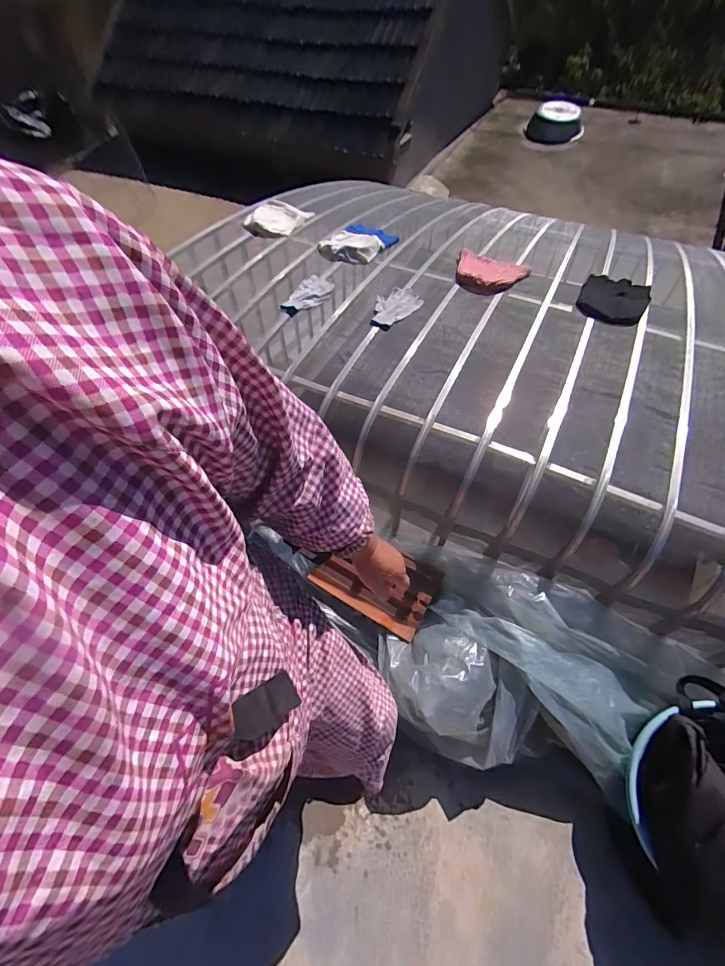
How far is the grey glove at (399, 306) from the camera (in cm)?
133.4
